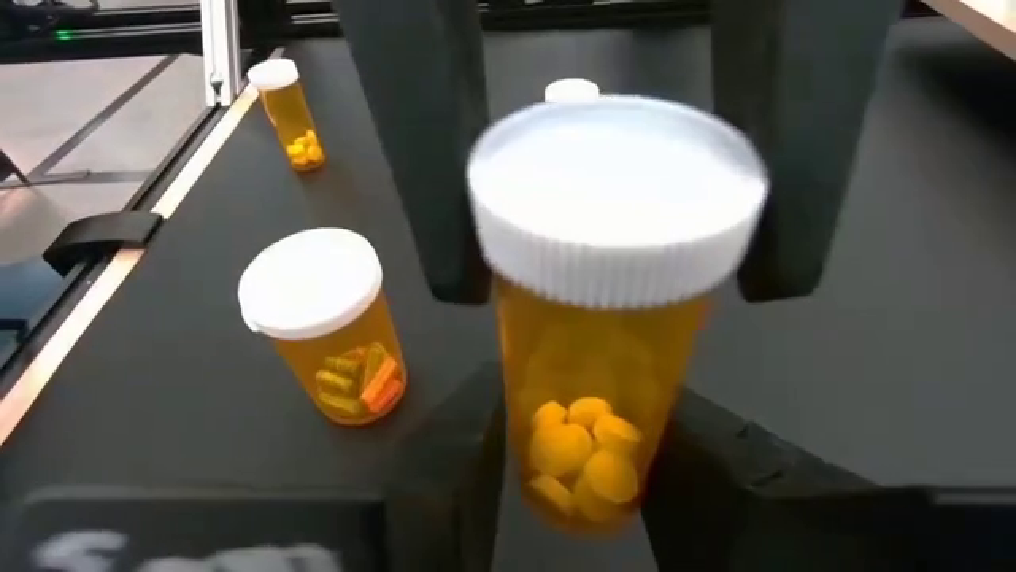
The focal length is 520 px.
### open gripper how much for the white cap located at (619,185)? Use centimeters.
2.6

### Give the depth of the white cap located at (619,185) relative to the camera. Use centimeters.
4.7

